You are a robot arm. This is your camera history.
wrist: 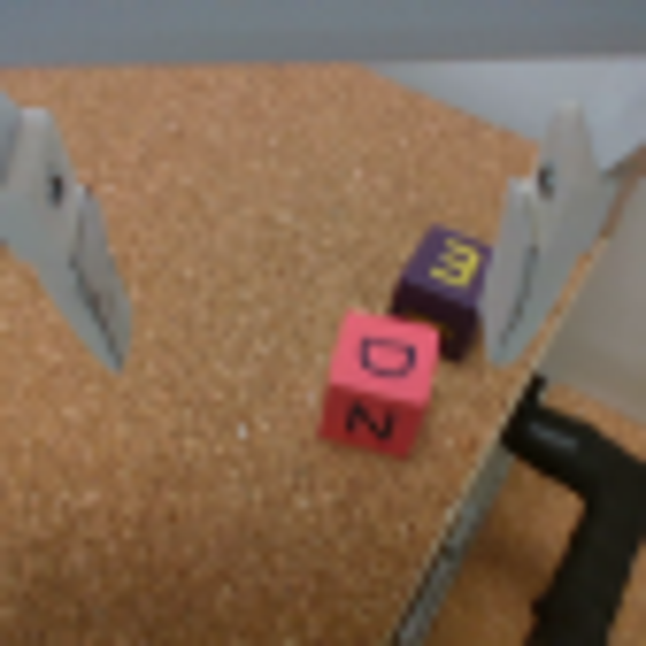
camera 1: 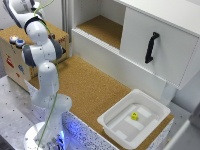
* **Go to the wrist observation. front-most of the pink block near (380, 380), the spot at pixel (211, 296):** The pink block near (380, 380).
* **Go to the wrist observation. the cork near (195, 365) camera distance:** 12 inches.
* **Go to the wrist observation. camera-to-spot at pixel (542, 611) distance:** 14 inches.
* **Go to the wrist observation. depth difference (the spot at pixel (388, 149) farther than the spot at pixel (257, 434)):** 4 inches.
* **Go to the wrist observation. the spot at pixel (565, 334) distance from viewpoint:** 22 inches.
